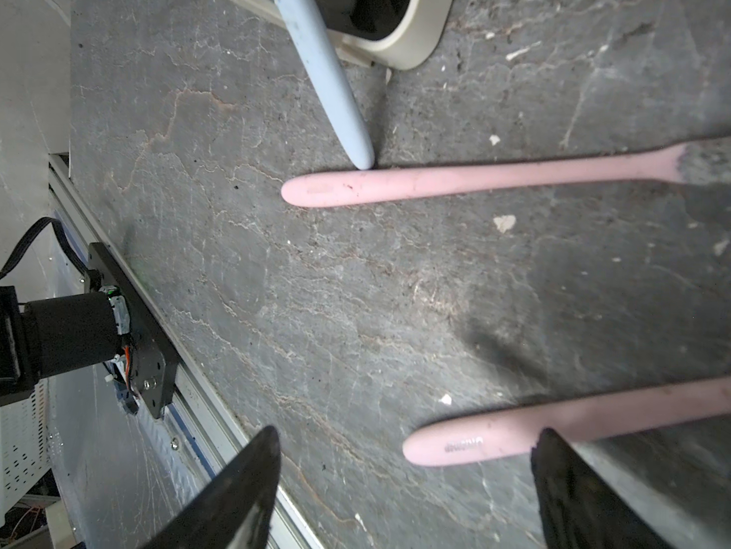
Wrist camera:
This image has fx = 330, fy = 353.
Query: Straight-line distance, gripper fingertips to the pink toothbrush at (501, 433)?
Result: About 4.3 cm.
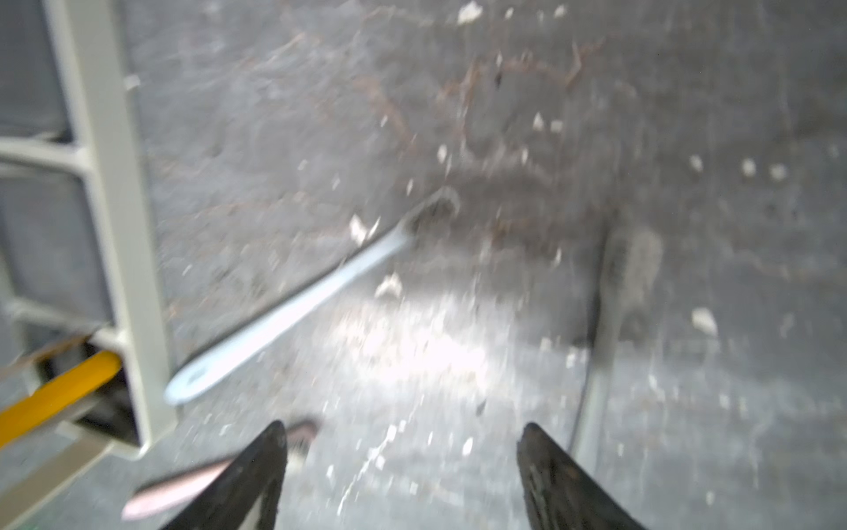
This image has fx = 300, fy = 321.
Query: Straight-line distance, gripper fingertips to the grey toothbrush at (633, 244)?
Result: About 9.4 cm.
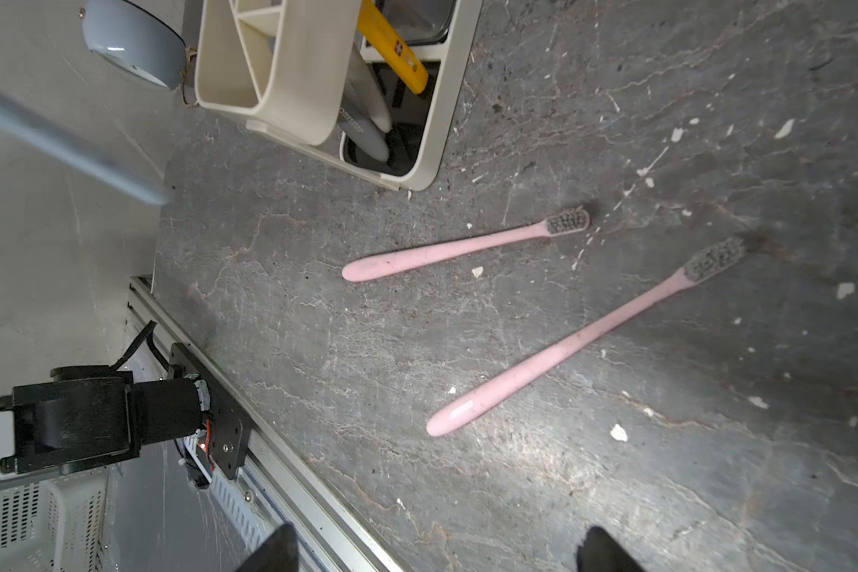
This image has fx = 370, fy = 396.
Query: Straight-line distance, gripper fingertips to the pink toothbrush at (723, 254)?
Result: About 14.9 cm.
